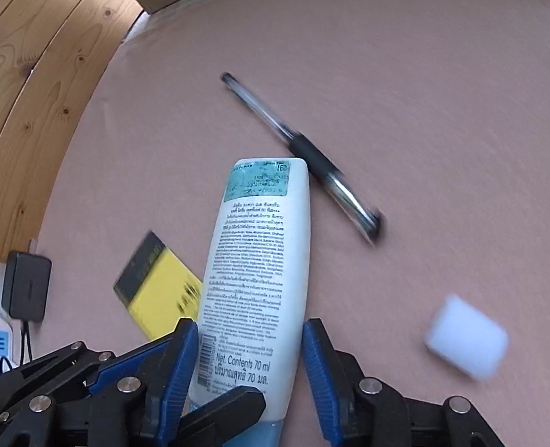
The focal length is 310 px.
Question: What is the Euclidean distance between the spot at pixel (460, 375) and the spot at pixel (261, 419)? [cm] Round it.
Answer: About 8 cm apart.

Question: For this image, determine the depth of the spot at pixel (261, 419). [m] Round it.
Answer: Roughly 0.10 m from the viewpoint.

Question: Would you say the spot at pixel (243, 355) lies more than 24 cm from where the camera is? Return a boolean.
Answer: False

